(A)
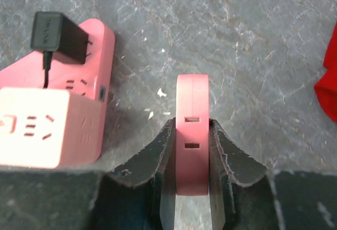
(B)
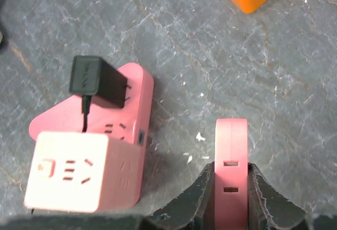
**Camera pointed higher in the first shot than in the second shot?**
no

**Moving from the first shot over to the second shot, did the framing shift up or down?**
up

